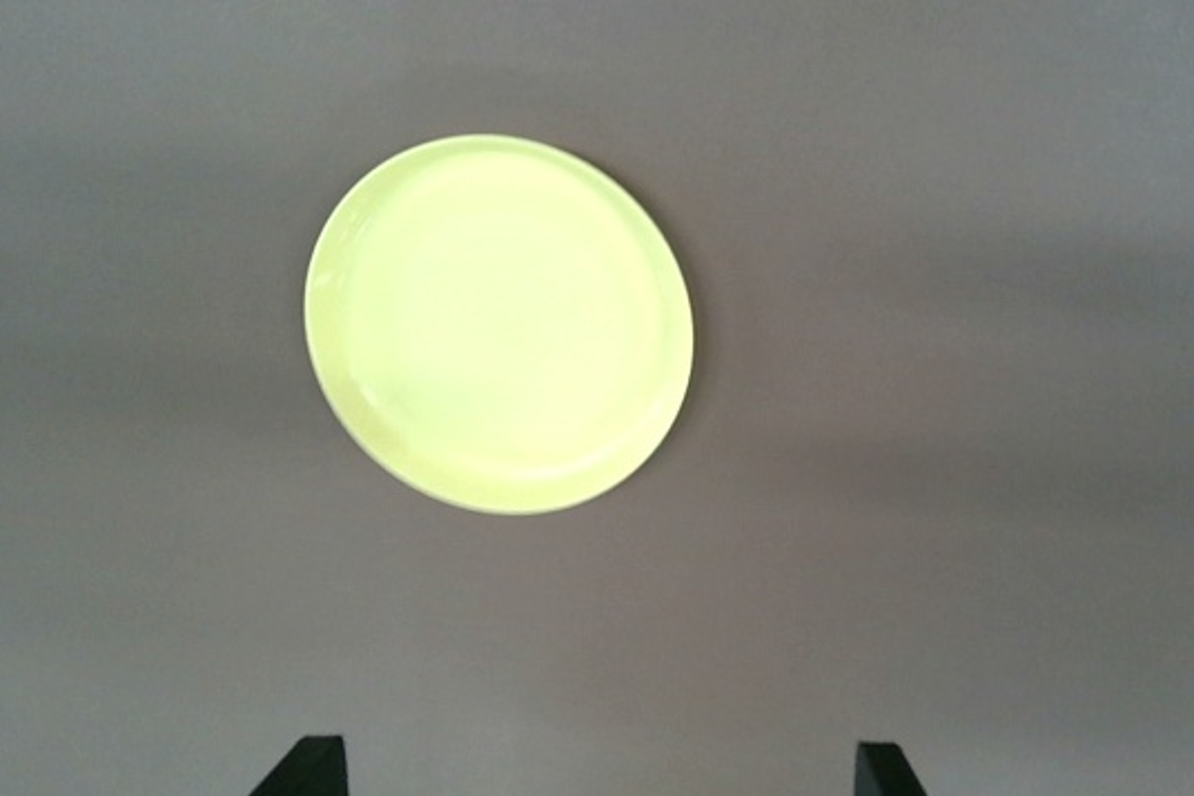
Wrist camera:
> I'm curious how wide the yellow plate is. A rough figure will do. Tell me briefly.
Just about 187 millimeters.
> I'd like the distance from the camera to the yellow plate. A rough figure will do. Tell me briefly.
Approximately 422 millimeters.
